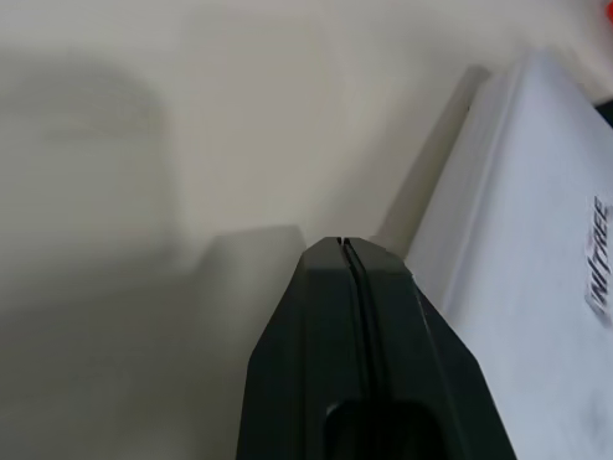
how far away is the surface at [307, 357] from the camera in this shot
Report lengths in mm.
62 mm
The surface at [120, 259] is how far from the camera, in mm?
92 mm
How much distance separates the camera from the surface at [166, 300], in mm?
94 mm
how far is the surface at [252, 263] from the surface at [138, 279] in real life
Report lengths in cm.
2.4 cm
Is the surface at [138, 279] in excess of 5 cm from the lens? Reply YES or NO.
YES
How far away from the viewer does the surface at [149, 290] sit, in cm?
9.3 cm
